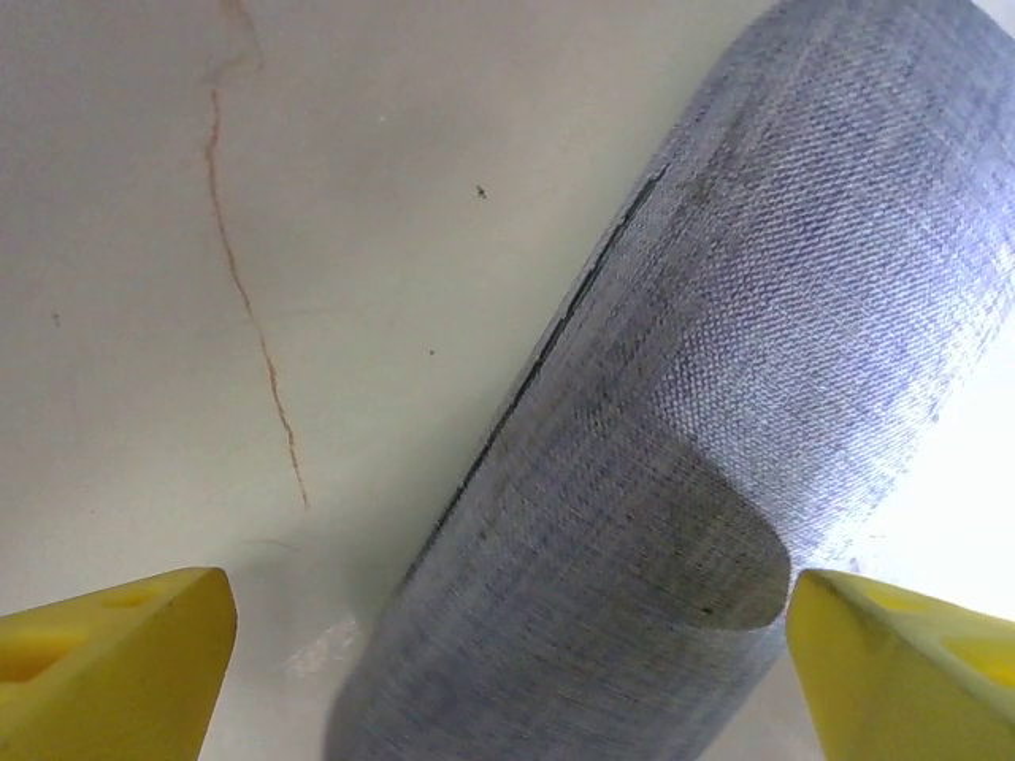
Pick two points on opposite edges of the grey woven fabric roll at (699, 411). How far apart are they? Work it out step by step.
Physical span ≈ 6.2 cm
Endpoints: (554, 322), (868, 516)
Span in pixels = √((868 - 554)² + (516 - 322)²) = 369 px
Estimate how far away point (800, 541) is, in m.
0.10
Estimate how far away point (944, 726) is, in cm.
6.3
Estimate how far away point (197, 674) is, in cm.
8.5
